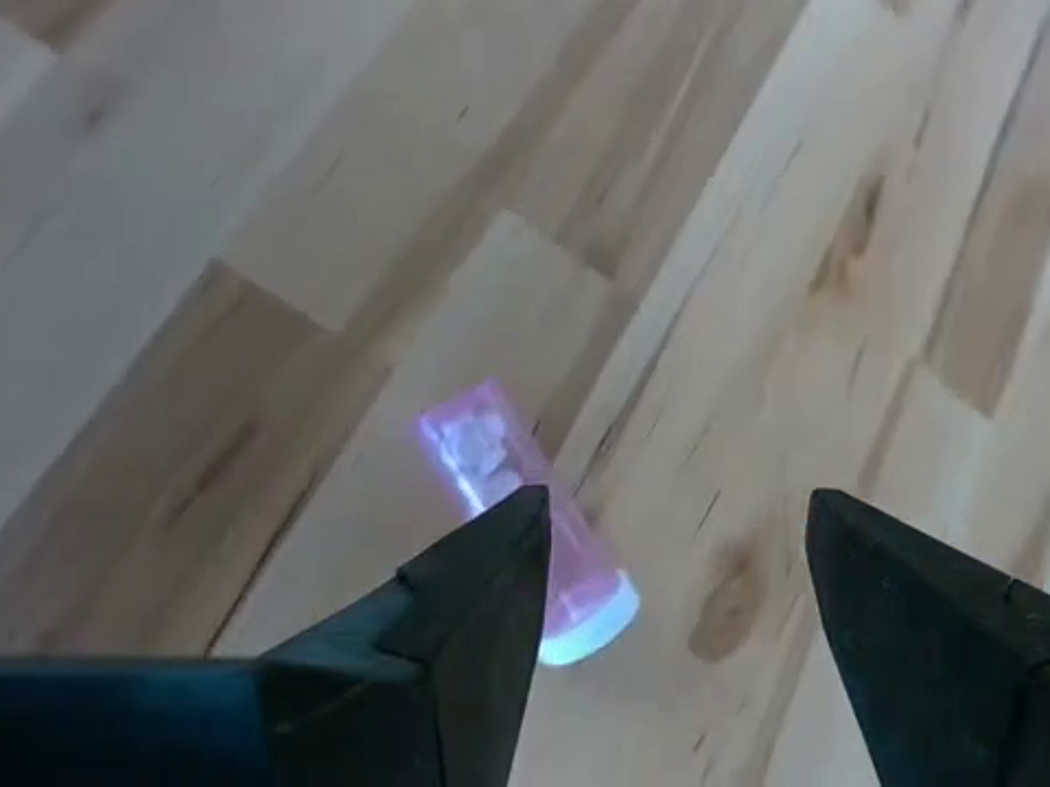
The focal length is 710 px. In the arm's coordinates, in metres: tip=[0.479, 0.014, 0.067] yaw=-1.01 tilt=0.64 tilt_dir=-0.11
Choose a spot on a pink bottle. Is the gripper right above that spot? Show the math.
Pink bottle: at (578, 560)
Spot straight below the gripper: (542, 514)
Gap right in the image ≈ 0.007 m
Gap up in the image ≈ -0.011 m
Image right, in the arm's axes = (cos(yaw), sin(yaw)) = (cos(-1.01), sin(-1.01)) = (0.532, -0.847)
Image up, in the arm's axes = (-sin(yaw), cos(yaw)) = (0.847, 0.532)
Move = gap right · image right + gap up · image up = 0.007 · (0.532, -0.847) + (-0.011) · (0.847, 0.532) = (-0.006, -0.012) m
New position = tip + move = (0.479, 0.014) + (-0.006, -0.012) = (0.473, 0.002) m
Length of the move = √((-0.006)² + (-0.012)²) = 0.013 m
Lined up (within 0.02 m)? 0.013 < 0.02, so yes
